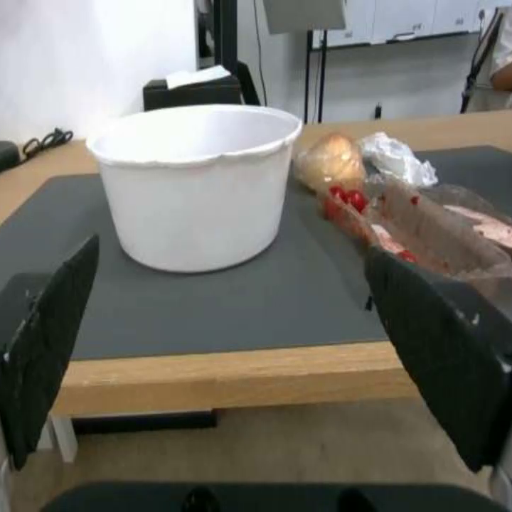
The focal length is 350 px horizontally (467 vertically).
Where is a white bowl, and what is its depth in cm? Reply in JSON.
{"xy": [195, 175], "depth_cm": 30.8}
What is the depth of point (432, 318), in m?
0.091
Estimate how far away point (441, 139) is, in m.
0.690
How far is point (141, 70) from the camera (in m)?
0.836
